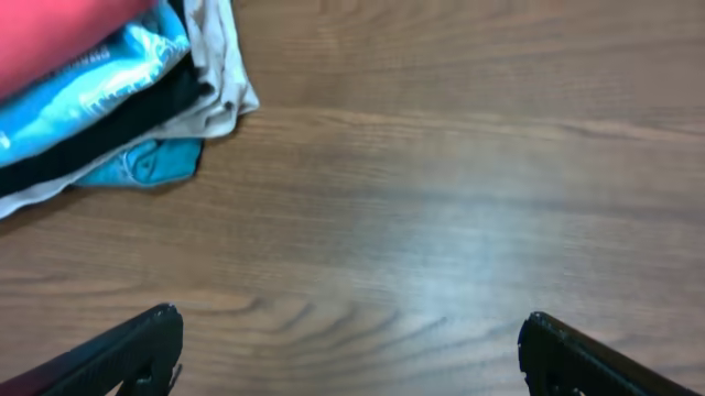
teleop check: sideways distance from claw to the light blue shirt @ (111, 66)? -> left: 146 mm
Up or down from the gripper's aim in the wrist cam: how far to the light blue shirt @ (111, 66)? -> up: 50 mm
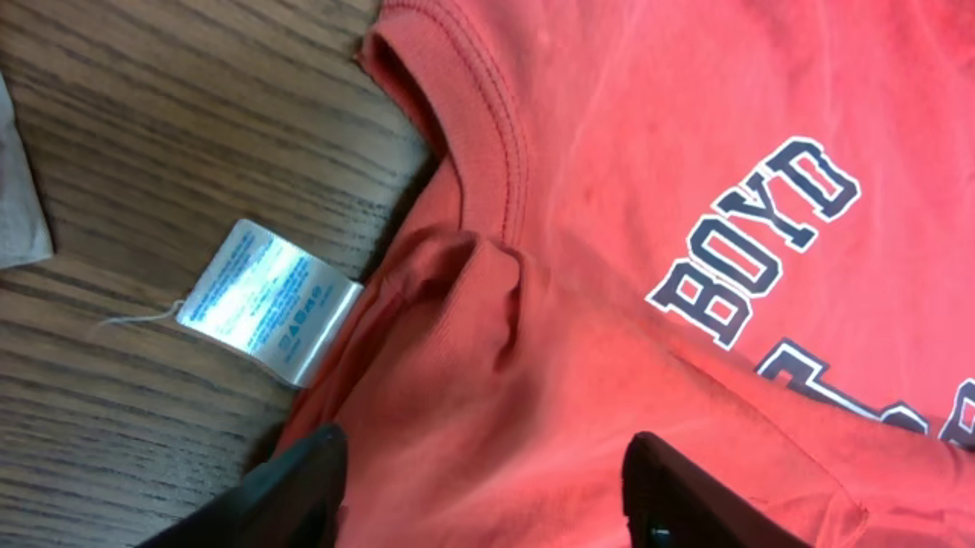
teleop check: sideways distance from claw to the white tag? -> left: 60 mm
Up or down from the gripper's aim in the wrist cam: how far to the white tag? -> up: 7 mm
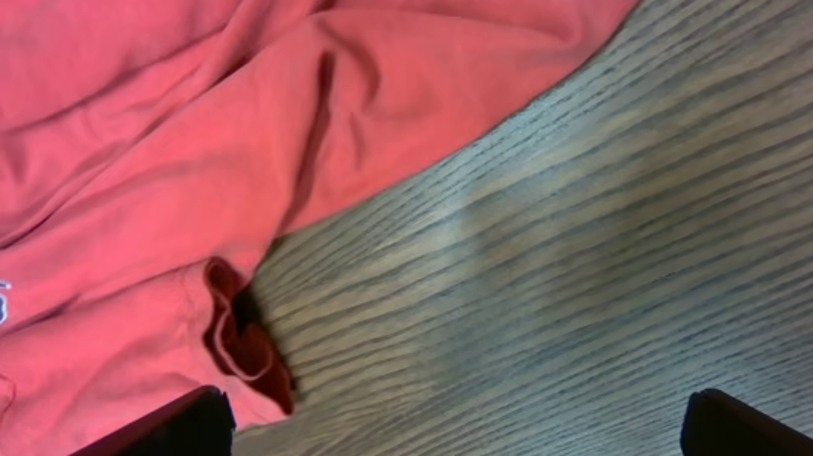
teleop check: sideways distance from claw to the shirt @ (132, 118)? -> left: 158 mm
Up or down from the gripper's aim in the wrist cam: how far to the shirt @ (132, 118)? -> up: 26 mm
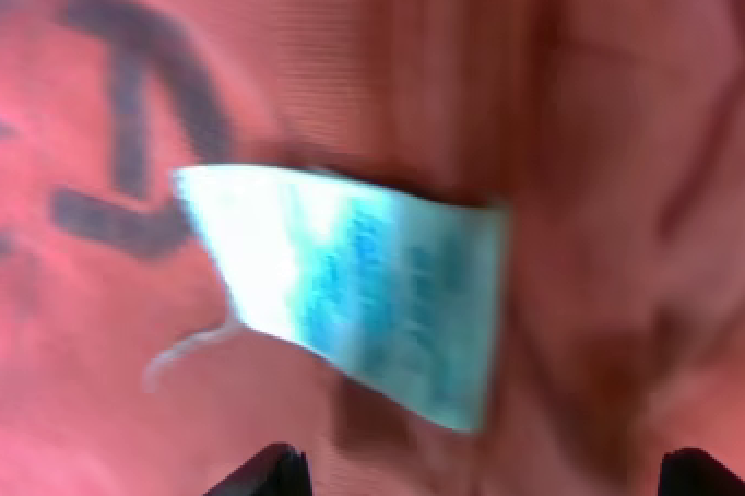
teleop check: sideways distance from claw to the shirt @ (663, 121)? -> right: 33 mm
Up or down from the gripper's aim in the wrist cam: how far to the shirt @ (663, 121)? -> up: 35 mm
